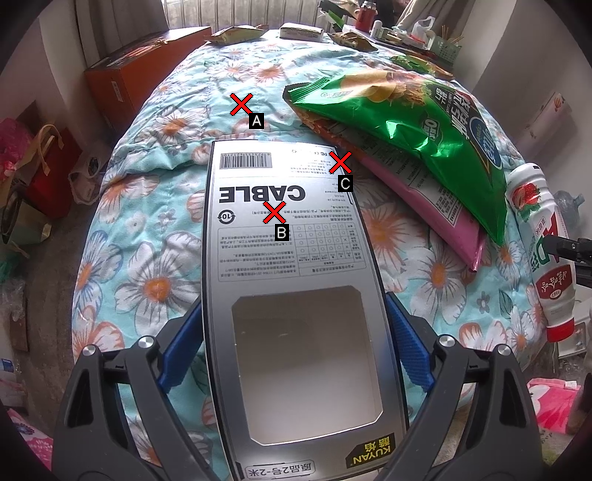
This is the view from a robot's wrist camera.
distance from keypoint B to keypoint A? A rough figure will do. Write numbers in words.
Thirteen centimetres
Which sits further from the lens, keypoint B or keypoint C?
Keypoint C
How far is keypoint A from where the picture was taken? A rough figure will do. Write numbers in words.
Eighteen centimetres
